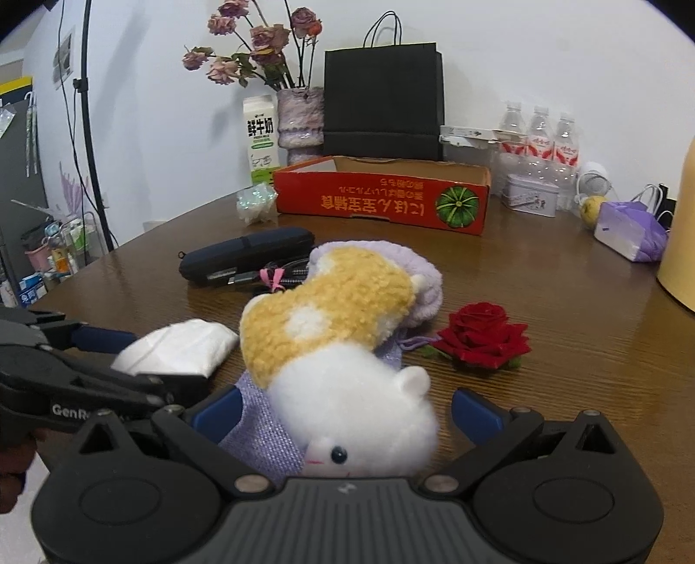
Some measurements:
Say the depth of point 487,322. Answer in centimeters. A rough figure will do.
18

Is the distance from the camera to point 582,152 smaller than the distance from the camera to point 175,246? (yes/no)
no

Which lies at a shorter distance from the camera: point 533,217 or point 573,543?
point 573,543

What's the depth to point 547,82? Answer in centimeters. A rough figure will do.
46

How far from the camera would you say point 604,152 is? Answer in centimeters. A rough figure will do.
48

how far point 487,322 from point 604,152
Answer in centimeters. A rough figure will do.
68

